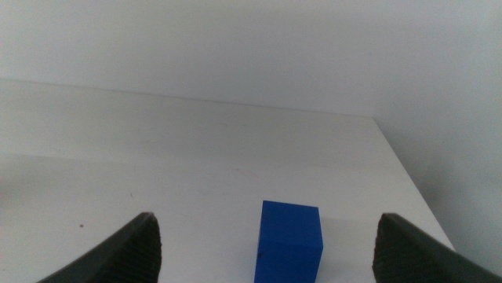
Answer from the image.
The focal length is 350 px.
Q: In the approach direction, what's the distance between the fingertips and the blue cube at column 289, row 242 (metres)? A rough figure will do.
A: 0.12 metres along the approach axis.
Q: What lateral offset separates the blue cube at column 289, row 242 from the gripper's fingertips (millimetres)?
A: Approximately 23 millimetres to the right.
